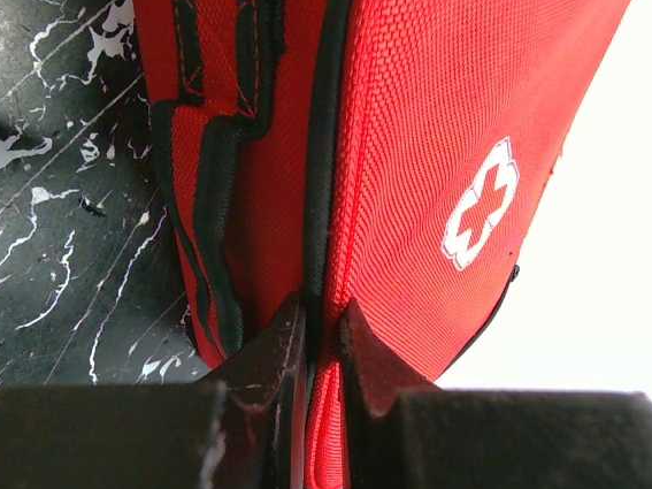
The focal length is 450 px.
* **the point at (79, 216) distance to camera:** 15.6 centimetres
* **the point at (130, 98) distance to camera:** 15.0 centimetres
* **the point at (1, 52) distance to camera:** 11.9 centimetres
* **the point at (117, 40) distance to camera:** 13.9 centimetres
